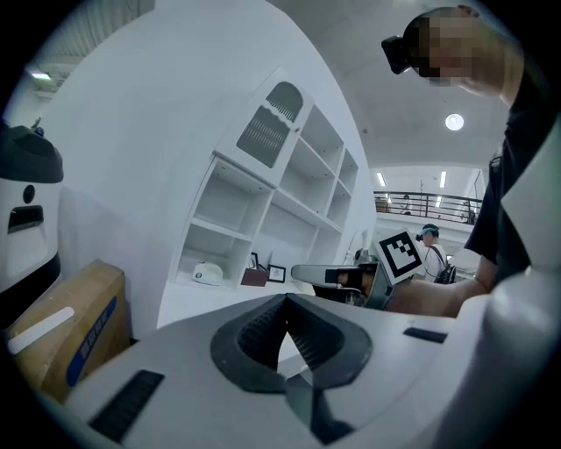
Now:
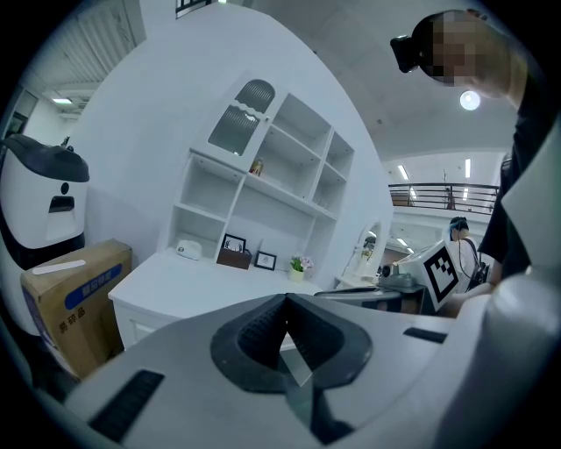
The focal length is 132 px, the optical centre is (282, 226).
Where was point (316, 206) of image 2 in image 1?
[329, 221]
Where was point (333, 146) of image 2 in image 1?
[343, 162]
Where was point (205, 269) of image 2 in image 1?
[228, 294]
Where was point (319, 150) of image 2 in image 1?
[333, 166]
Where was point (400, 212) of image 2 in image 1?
[379, 218]
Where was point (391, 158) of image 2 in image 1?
[372, 166]
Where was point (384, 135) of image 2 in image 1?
[368, 145]
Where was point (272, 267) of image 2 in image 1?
[282, 280]
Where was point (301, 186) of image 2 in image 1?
[312, 200]
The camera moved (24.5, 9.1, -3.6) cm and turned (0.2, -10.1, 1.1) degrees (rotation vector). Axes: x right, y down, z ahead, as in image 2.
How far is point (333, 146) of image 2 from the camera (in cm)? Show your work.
Same point in image 1: (343, 162)
Lens distortion: too large to triangulate
Depth by eye: about 96.4 cm
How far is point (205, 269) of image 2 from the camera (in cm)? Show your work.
Same point in image 1: (228, 294)
Lens distortion: too large to triangulate
Depth by eye: about 55.9 cm
